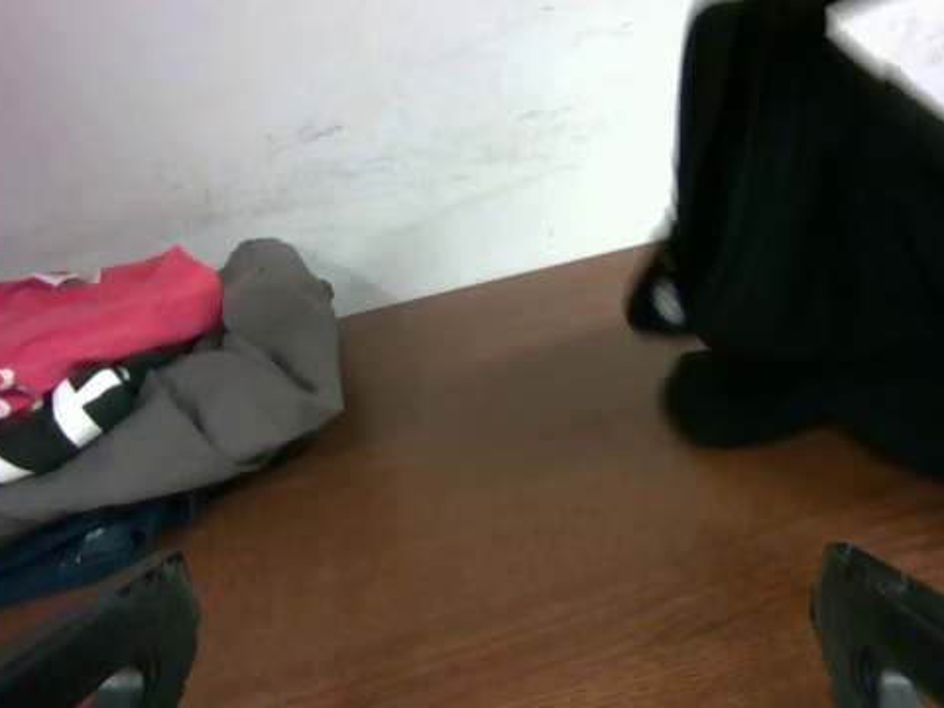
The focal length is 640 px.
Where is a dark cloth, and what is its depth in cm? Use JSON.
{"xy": [85, 547], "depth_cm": 35.9}
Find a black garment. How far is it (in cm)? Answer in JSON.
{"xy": [854, 268], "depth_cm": 30.9}
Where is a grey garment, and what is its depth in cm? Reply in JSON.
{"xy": [246, 392], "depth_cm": 38.3}
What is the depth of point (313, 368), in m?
0.40
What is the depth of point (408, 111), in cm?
54.6
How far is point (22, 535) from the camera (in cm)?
34.8
